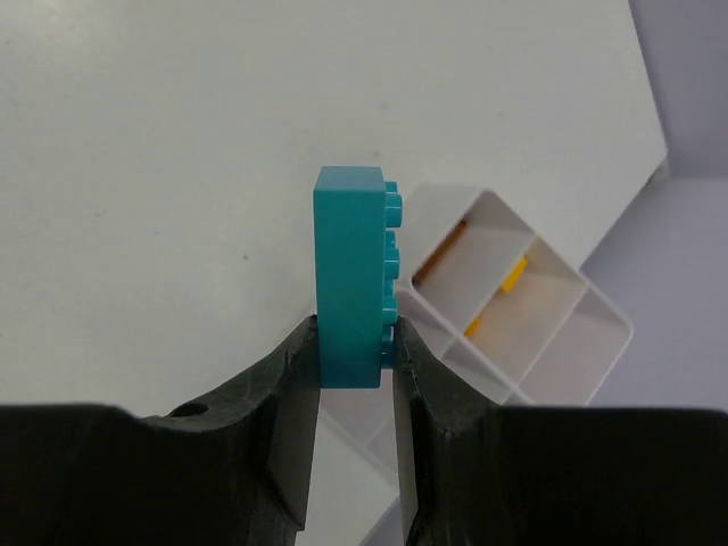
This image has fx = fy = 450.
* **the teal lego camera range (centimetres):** 11.5
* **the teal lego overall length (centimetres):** 6.7
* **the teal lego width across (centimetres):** 2.3
